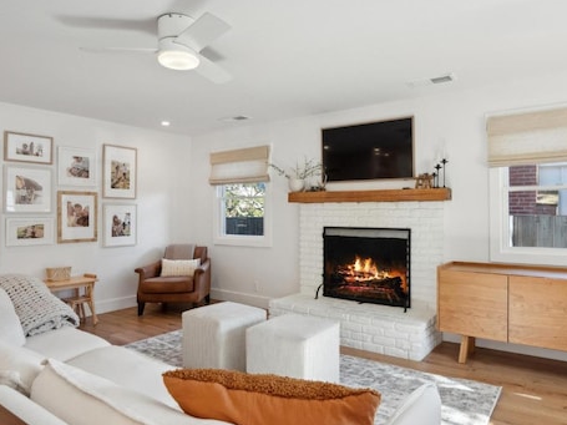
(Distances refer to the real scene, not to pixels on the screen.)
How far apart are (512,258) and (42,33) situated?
13.2ft

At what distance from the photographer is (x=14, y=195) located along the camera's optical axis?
4633mm

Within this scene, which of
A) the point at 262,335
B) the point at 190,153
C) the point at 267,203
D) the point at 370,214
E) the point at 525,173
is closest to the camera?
the point at 262,335

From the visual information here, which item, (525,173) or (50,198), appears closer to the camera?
(525,173)

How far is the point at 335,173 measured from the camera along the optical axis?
15.4 feet

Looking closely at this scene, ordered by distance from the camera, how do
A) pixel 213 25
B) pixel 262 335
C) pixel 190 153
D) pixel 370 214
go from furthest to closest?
pixel 190 153, pixel 370 214, pixel 262 335, pixel 213 25

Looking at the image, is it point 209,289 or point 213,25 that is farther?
point 209,289

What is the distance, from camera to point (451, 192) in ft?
12.6

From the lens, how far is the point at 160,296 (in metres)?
5.06

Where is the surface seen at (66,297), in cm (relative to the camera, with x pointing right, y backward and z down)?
(-250, -491, 98)

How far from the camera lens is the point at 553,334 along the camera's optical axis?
2.85 m

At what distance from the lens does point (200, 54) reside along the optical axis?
2781 millimetres

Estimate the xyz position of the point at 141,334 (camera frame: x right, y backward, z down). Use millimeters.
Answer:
(-1458, -4319, 1264)

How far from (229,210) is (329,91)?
261 cm

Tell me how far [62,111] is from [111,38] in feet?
8.23

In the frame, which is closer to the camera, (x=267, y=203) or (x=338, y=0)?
(x=338, y=0)

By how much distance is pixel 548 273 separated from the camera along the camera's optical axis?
10.1 feet

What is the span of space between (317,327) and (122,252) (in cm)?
360

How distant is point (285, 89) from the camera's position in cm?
390

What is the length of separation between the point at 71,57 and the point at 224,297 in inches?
141

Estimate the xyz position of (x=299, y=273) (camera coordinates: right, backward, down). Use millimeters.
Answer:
(211, -5009, 755)

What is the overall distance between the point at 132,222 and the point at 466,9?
187 inches

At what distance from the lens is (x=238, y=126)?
563 centimetres
